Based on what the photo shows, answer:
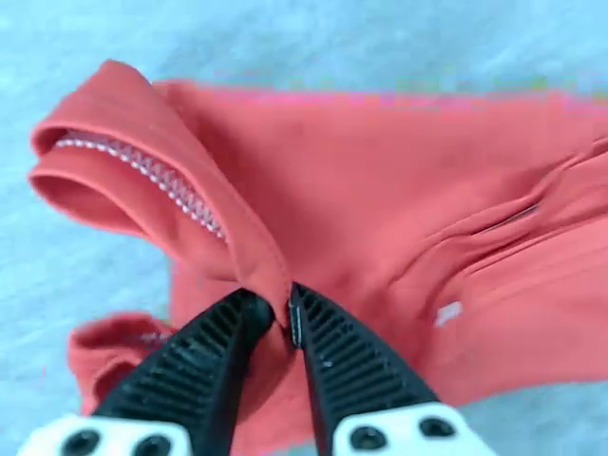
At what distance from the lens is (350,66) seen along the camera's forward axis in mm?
186

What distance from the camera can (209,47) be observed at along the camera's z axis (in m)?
0.182

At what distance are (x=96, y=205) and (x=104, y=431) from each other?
0.078m

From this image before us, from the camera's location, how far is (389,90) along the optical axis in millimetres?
187

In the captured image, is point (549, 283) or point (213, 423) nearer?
point (213, 423)

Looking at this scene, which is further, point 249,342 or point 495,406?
point 495,406

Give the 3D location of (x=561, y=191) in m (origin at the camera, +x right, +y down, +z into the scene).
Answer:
(0.104, -0.012, 0.168)

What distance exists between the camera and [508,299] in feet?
0.558

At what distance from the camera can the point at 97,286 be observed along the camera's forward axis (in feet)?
0.593

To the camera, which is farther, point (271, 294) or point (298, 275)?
point (298, 275)

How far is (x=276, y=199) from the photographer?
0.532 ft

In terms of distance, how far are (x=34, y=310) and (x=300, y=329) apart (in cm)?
12.9

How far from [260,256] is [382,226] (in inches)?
2.40

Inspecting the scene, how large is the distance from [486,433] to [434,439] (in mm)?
145

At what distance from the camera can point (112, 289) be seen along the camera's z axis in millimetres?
181

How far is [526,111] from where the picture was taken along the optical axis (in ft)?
0.552

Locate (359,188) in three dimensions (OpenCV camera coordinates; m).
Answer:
(0.025, -0.013, 0.164)

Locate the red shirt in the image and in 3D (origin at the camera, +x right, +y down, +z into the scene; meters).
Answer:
[399, 218], at (0.041, -0.001, 0.167)
